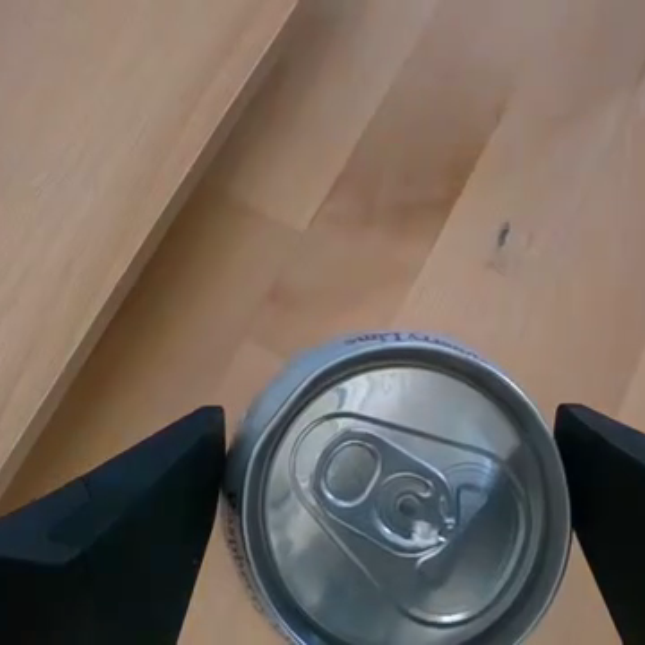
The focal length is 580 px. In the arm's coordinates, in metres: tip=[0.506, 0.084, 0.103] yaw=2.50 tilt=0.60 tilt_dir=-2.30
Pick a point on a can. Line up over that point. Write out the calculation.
Can: at (396, 493)
Where the gripper would land: (381, 429)
Error right in the picture ≈ 0.001 m
Error up in the picture ≈ -0.011 m
Picture right, in the arm's axes = (cos(yaw), sin(yaw)) = (cos(2.50), sin(2.50)) = (-0.801, 0.598)
Picture up, in the arm's axes = (-sin(yaw), cos(yaw)) = (-0.598, -0.801)
Move = error right × picture right + error up × picture up = 0.001 × (-0.801, 0.598) + (-0.011) × (-0.598, -0.801) = (0.006, 0.009) m
New position = tip + move = (0.506, 0.084) + (0.006, 0.009) = (0.512, 0.093) m
Distance to move = √(0.006² + 0.009²) = 0.011 m
Lined up before the move (within 0.02 m)? 0.011 < 0.02, so yes
